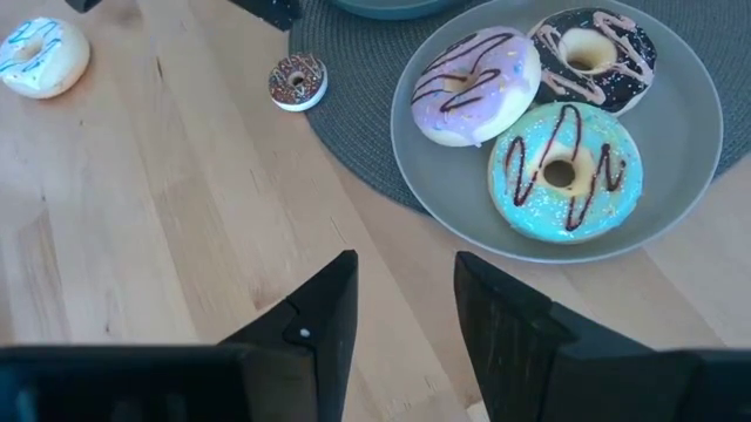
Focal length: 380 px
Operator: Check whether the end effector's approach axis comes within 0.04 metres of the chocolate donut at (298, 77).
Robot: No
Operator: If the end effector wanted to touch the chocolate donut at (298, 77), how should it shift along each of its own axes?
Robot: Left 73 millimetres, up 48 millimetres and forward 233 millimetres
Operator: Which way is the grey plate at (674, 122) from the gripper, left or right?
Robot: Right
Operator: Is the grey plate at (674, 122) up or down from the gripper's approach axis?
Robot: Up
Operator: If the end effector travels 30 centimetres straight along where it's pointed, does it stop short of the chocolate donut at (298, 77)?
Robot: No
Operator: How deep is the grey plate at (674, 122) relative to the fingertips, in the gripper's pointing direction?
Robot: About 146 millimetres
